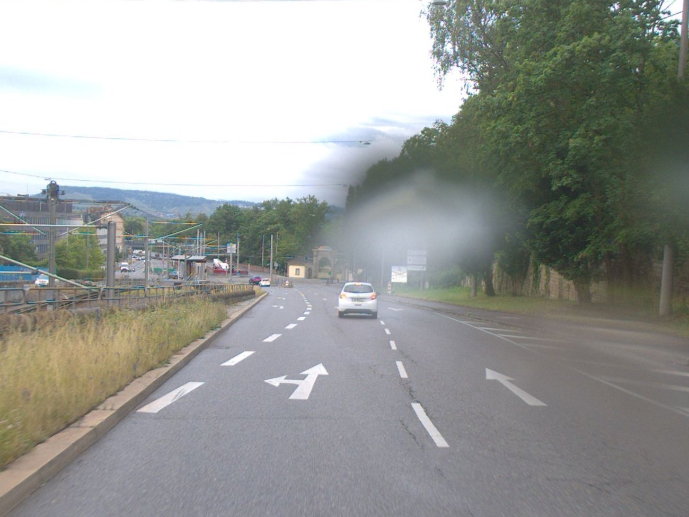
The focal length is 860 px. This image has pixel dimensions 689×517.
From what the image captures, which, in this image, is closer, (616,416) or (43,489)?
(43,489)

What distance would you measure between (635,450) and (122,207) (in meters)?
39.5

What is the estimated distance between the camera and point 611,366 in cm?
1709

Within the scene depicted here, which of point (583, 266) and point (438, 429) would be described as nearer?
point (438, 429)

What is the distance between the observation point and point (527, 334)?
89.6 ft

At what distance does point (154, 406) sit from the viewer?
10.5m

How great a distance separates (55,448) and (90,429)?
0.94 metres

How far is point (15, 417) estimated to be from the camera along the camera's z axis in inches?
289

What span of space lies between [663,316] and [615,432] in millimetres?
21829

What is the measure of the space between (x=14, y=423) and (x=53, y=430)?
2.15 ft

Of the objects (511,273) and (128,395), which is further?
(511,273)

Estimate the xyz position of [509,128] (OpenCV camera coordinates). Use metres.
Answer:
(7.03, -5.28, 36.87)

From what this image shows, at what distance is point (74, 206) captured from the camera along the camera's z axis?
146 feet

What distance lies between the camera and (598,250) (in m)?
34.0

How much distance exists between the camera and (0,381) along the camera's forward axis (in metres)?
7.54

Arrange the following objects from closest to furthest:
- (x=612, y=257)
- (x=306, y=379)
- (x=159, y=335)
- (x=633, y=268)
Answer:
1. (x=306, y=379)
2. (x=159, y=335)
3. (x=633, y=268)
4. (x=612, y=257)

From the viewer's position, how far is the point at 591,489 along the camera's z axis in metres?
6.60

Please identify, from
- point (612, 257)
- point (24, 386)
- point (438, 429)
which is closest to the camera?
point (24, 386)

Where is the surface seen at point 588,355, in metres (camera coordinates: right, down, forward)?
(5.52, 2.10, 19.47)

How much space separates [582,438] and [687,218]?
15.5 meters

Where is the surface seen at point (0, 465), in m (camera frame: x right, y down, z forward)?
(-2.49, 1.43, 6.13)

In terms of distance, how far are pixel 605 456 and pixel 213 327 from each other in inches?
672

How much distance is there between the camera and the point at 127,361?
1204 cm
